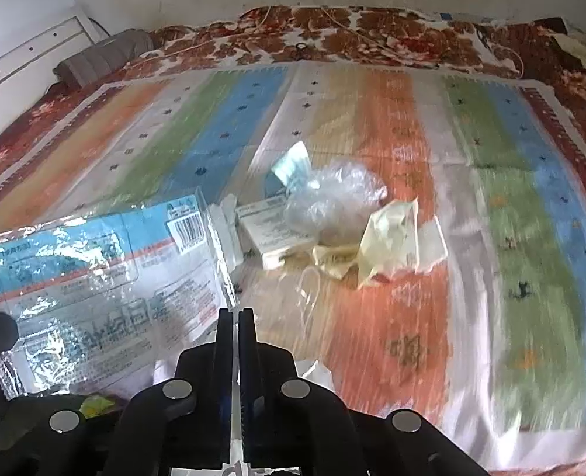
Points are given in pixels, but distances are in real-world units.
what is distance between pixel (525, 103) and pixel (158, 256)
34.5 inches
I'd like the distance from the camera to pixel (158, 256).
7.8 inches
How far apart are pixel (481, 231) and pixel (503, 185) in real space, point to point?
4.8 inches
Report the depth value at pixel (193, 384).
3.1 inches
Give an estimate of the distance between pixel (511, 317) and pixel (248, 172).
17.0 inches
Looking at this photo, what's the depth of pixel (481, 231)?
17.2 inches
